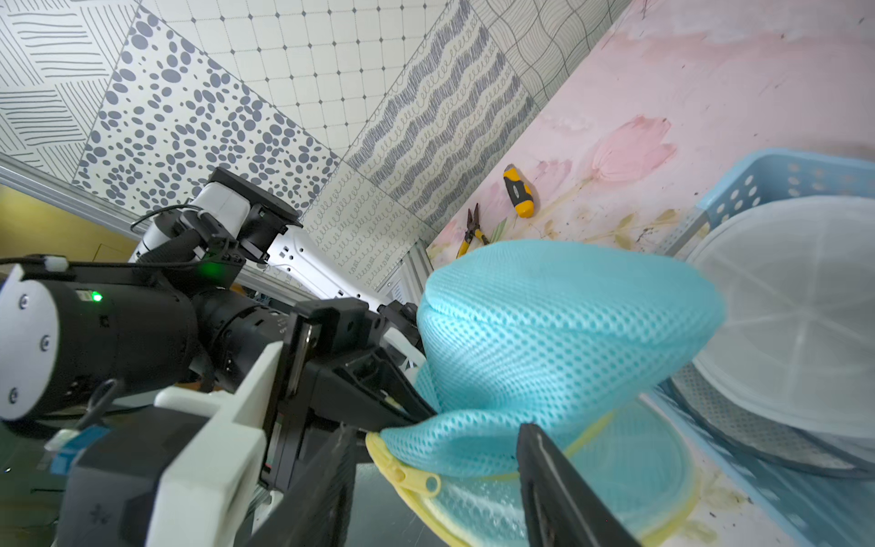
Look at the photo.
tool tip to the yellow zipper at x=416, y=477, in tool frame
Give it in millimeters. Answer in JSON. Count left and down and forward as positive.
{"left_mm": 8, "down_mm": 50, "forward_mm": 19}

